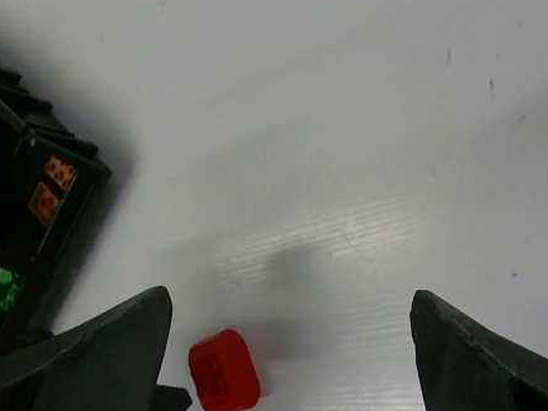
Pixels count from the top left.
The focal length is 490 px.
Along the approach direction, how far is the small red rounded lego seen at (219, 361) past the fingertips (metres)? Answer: 0.08 metres
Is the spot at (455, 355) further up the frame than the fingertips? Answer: no
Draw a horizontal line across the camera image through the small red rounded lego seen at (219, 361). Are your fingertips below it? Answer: no
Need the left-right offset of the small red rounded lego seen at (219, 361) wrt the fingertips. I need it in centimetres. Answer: left 6 centimetres
